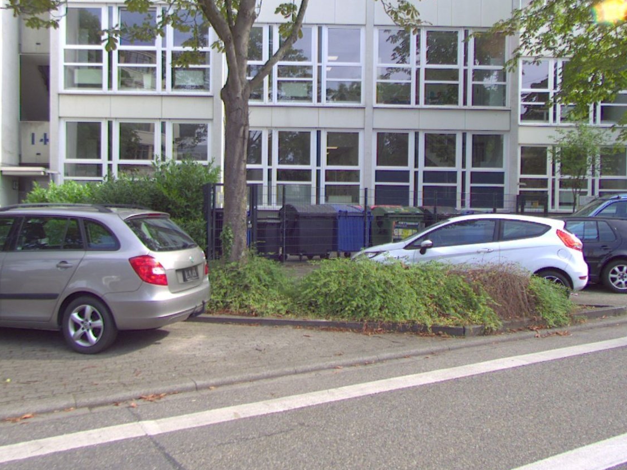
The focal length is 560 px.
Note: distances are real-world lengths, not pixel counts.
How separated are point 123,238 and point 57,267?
0.75m

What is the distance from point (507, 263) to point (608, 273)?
170 inches

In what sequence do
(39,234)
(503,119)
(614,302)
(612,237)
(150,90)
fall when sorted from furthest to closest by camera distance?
(503,119), (150,90), (612,237), (614,302), (39,234)

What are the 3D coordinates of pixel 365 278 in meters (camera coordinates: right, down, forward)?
(0.67, 0.55, 7.45)

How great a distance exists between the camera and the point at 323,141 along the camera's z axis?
2058cm

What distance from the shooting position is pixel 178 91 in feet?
59.3

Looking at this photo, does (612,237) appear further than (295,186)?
No

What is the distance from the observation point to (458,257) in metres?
9.43

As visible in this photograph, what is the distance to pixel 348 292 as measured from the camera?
7.60 meters

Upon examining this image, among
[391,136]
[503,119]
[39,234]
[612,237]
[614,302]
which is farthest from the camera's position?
[391,136]

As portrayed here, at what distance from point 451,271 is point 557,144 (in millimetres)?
22680

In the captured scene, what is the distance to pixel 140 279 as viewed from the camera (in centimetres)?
546

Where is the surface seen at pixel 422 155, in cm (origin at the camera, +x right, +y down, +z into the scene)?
(400, -286, 2109)

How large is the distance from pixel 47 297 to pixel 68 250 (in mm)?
531

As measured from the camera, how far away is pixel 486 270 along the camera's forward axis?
7987 millimetres

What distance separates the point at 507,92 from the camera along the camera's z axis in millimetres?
24977

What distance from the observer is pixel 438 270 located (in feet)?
25.7

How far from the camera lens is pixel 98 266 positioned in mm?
5506

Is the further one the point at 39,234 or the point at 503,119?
the point at 503,119

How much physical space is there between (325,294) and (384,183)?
13.9 meters

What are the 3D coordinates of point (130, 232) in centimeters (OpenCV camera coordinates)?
(-190, -3, 563)

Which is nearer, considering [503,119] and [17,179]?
[17,179]

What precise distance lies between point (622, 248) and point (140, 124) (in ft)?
52.4
